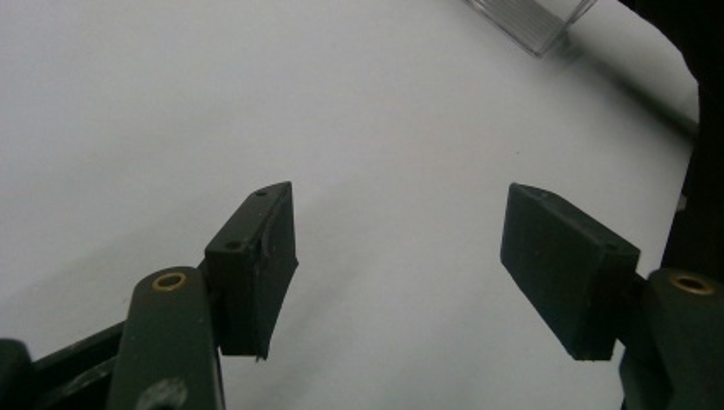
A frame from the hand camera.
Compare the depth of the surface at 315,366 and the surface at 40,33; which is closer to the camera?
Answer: The closer one is the surface at 315,366.
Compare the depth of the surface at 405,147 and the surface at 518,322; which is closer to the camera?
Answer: The closer one is the surface at 518,322.
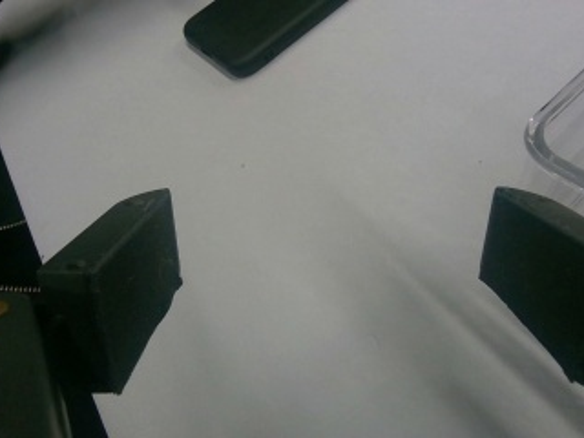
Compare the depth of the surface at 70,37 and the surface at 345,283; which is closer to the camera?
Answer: The closer one is the surface at 345,283.
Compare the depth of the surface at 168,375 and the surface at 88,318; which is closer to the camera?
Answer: The closer one is the surface at 88,318.
